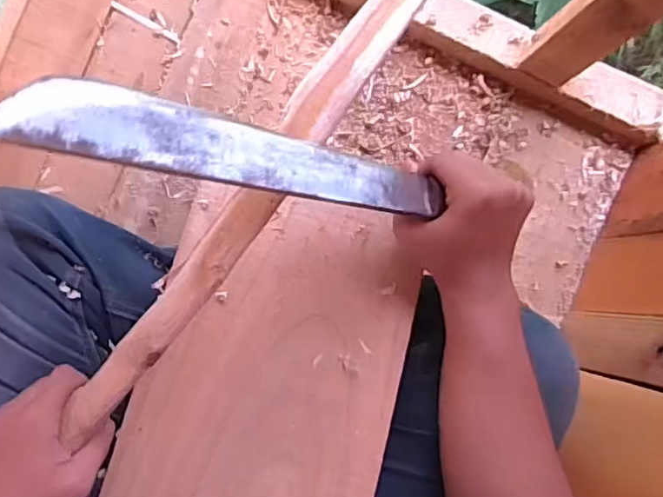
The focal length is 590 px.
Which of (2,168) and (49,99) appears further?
(2,168)

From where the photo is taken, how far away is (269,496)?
44.2cm

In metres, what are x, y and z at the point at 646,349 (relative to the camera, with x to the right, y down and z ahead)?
(0.274, 0.093, 0.577)

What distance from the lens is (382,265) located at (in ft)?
1.68

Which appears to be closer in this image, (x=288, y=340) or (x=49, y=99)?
(x=49, y=99)

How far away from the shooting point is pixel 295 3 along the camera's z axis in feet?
2.23

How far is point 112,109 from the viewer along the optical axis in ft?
1.00

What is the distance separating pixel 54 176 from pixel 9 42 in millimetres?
153

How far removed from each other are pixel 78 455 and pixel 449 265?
300mm

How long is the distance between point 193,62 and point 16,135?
1.396ft

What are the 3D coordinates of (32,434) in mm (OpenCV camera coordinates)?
(-197, 123, 357)

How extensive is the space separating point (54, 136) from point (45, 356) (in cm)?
20.7

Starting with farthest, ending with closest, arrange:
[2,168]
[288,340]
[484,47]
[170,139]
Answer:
1. [484,47]
2. [2,168]
3. [288,340]
4. [170,139]

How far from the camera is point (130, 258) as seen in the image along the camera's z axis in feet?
1.55

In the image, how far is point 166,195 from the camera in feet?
2.14

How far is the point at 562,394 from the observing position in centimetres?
52.0

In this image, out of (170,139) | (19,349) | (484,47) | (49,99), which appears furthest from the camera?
(484,47)

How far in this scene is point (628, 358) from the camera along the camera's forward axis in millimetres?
591

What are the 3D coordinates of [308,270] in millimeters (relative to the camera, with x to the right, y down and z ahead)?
(-22, 20, 496)

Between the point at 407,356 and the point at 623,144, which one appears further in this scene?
the point at 623,144

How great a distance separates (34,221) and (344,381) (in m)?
0.27

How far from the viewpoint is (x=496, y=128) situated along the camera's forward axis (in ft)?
2.34

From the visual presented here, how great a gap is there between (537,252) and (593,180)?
0.330ft
